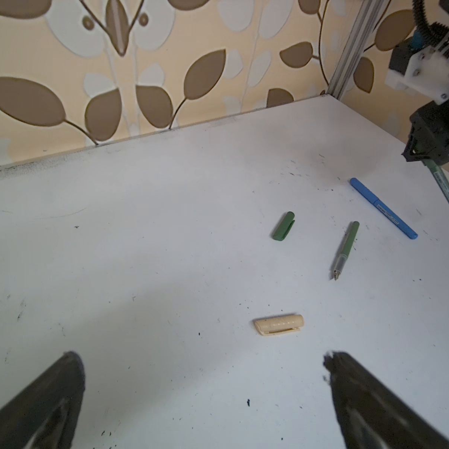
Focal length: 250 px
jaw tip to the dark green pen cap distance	32 centimetres
